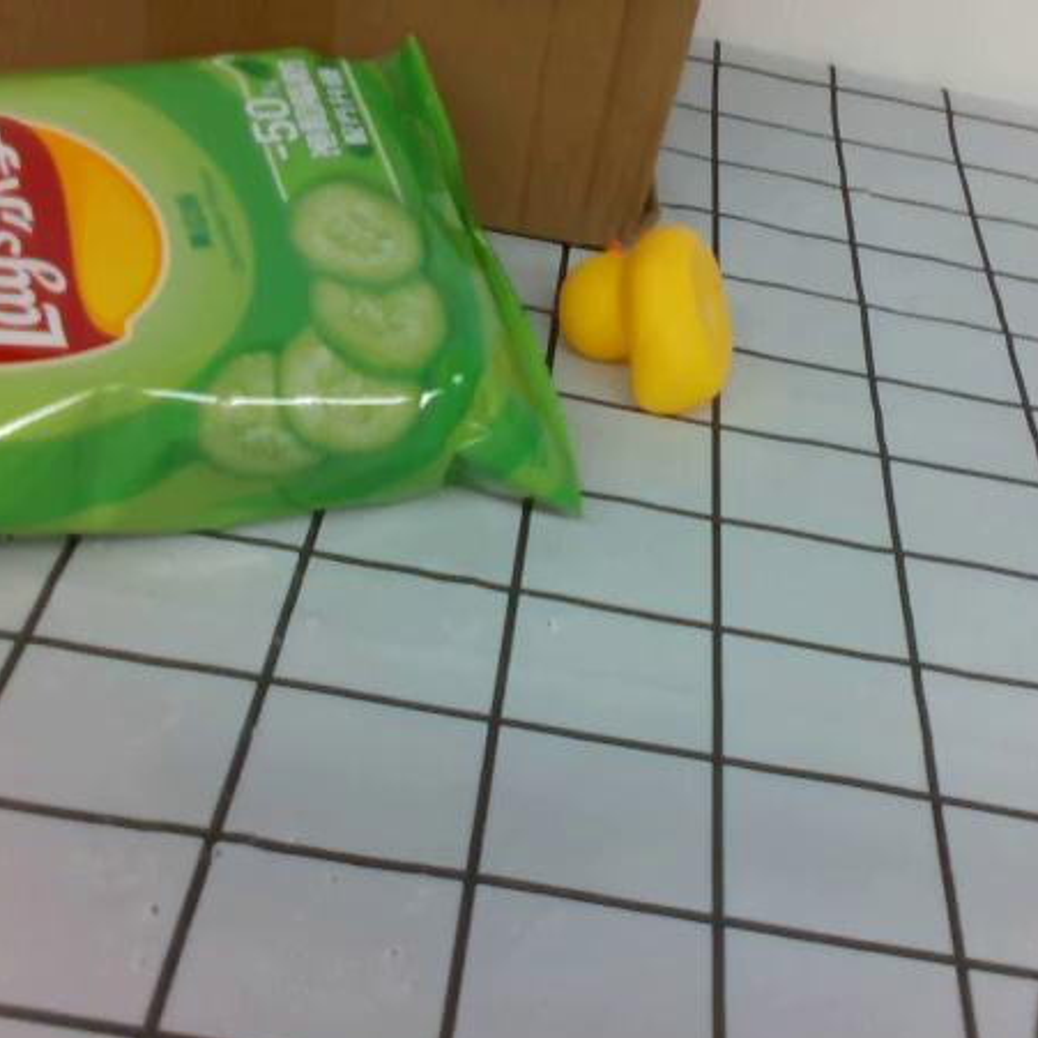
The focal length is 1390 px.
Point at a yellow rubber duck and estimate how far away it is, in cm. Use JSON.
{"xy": [645, 304], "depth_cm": 36.7}
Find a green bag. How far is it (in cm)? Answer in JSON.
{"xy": [185, 293], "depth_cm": 29.0}
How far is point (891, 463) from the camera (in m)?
0.39
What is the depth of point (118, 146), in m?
0.30
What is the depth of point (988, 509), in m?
0.38
